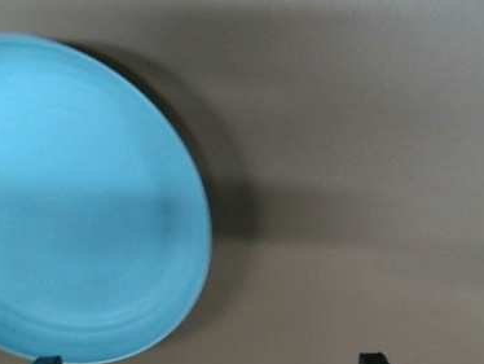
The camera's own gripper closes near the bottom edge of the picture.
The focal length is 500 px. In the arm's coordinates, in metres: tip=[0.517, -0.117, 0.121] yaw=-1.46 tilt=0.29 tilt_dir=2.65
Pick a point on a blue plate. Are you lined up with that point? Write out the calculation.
Blue plate: pixel (36, 196)
Where the gripper would land: (263, 202)
Gap right in the picture: about -0.138 m
Gap up in the picture: about -0.002 m
Picture right, in the arm's axes = (cos(yaw), sin(yaw)) = (cos(-1.46), sin(-1.46)) = (0.111, -0.994)
Picture up, in the arm's axes = (-sin(yaw), cos(yaw)) = (0.994, 0.111)
Move = gap right * picture right + gap up * picture up = -0.138 * (0.111, -0.994) + (-0.002) * (0.994, 0.111) = (-0.017, 0.137) m
Goal = tip + move = (0.517, -0.117) + (-0.017, 0.137) = (0.500, 0.020) m
Distance to move = sqrt((-0.017)^2 + 0.137^2) = 0.138 m
Lined up (within 0.02 m)? 0.138 >= 0.02, so no
